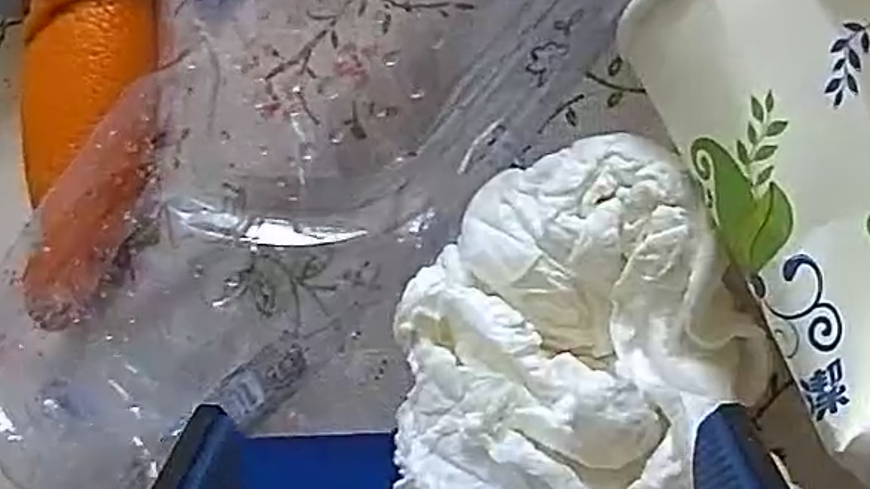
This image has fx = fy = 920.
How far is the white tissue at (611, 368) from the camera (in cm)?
14.2
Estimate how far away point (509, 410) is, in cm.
13.0
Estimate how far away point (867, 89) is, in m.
0.121
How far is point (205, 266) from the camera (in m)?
0.155
